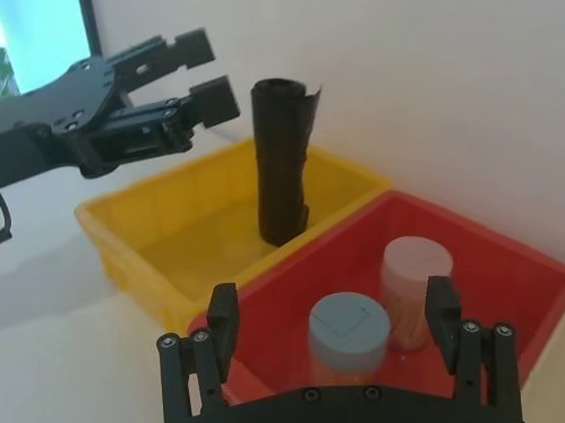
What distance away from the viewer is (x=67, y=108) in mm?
213

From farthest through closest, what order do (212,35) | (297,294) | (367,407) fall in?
(212,35) > (297,294) > (367,407)

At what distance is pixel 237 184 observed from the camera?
0.511 metres

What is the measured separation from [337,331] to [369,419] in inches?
6.23

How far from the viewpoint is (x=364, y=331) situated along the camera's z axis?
26.1 centimetres

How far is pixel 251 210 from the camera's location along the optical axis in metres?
0.505

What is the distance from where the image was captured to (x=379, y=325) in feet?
0.868

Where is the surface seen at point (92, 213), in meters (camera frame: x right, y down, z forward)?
(-0.164, 0.001, 0.395)

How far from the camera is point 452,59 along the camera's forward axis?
0.357 meters

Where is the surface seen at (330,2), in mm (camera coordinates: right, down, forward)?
(46, -200, 421)

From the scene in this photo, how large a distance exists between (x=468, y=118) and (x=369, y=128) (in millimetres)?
108

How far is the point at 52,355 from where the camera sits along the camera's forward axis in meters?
0.354

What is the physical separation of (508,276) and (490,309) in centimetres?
3.7

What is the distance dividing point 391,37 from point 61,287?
370mm

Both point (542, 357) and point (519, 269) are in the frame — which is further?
point (519, 269)

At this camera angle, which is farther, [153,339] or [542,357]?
[153,339]

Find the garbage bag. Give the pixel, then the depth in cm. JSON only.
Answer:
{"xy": [283, 160], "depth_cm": 38.8}

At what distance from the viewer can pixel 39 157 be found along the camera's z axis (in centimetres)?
21.5
